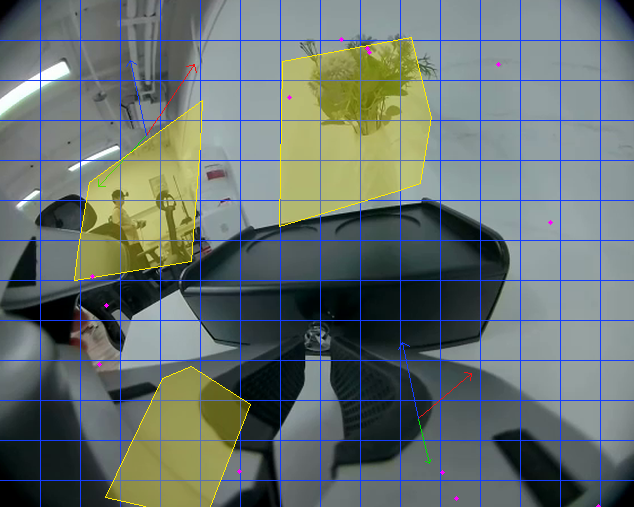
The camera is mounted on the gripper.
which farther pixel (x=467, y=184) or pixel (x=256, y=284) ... Pixel (x=467, y=184).
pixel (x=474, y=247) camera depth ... 8.9cm.
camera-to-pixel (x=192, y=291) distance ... 11.9cm.
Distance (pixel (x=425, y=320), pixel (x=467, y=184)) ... 32.9cm.
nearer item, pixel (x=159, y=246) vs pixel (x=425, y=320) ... Pixel (x=425, y=320).
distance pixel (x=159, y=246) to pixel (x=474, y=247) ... 285.0cm.
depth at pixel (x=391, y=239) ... 13.0cm.
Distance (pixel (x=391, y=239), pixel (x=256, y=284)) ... 10.6cm.
